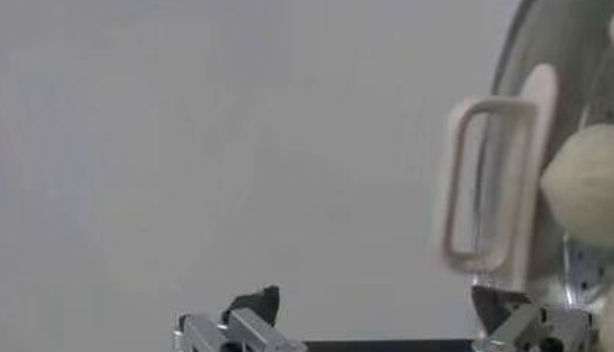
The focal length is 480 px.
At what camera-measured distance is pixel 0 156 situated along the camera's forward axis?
0.59 m

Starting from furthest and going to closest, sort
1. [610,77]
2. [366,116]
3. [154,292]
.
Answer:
[154,292] > [366,116] > [610,77]

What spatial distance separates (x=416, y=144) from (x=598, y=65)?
0.25m

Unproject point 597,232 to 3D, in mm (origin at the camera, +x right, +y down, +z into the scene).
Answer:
(173, 34, 271)

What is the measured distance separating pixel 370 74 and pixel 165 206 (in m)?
0.28

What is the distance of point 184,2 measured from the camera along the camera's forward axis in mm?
555

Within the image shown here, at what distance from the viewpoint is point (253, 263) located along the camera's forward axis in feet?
1.89

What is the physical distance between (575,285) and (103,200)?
1.646 ft

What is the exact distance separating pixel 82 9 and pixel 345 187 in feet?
1.18

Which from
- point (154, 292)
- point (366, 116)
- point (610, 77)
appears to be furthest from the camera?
point (154, 292)

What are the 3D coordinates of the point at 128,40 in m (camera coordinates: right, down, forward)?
(-0.200, -0.153, 0.566)

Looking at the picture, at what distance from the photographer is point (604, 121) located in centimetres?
30.9

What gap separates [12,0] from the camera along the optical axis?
575mm

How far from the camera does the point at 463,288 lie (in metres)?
0.56

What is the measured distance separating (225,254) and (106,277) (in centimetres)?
14.5

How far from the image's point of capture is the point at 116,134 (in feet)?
1.89

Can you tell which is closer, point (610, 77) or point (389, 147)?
point (610, 77)

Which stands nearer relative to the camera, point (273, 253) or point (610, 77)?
point (610, 77)

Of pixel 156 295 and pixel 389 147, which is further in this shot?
pixel 156 295

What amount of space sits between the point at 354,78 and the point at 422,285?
25.6cm

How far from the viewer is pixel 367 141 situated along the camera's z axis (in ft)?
1.81

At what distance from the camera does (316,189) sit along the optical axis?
0.56 meters

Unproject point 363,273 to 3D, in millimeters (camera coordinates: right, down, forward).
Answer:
(68, 116, 569)
